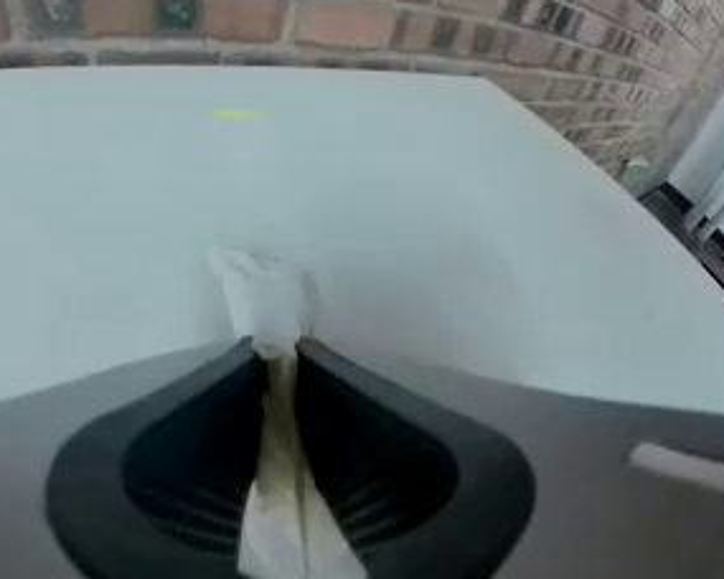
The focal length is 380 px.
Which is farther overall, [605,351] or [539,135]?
[539,135]

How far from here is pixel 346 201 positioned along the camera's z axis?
0.776 feet

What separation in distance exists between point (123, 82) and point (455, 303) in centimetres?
27.9

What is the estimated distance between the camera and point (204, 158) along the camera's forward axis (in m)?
0.212

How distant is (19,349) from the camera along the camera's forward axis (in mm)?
121

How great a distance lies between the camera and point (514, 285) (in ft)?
0.808

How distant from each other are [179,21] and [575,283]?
1.201 feet

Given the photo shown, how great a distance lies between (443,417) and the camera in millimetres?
77

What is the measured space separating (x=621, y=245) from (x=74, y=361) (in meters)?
0.391

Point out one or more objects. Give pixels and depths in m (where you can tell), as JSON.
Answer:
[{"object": "table", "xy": [21, 217], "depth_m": 0.143}, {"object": "tissue", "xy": [260, 290]}]

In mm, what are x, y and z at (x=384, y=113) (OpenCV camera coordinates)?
(26, -155, 322)

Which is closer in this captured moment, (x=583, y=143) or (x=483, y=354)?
(x=483, y=354)

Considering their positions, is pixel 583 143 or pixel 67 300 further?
pixel 583 143

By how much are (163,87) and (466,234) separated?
248 mm

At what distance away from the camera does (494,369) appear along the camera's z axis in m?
0.207

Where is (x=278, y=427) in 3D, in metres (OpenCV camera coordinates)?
(-0.023, 0.042, 0.118)

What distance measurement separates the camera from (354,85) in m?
0.340

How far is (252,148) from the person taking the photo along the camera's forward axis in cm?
23.4
